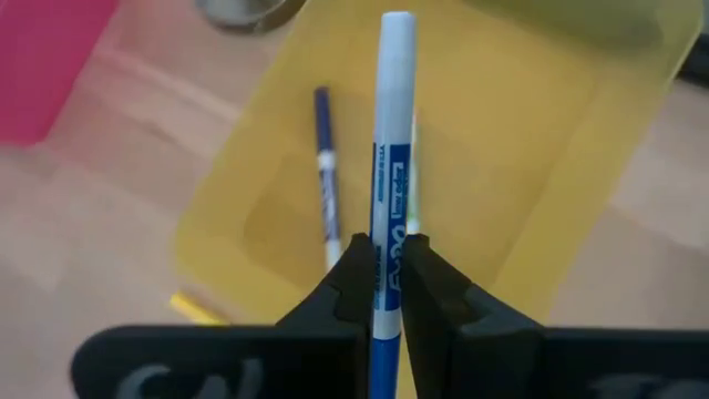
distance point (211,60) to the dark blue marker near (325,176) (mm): 131
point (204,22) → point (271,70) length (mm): 70
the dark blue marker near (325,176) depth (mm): 249
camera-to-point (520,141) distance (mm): 255
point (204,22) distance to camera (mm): 277
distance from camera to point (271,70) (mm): 267
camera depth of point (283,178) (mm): 261
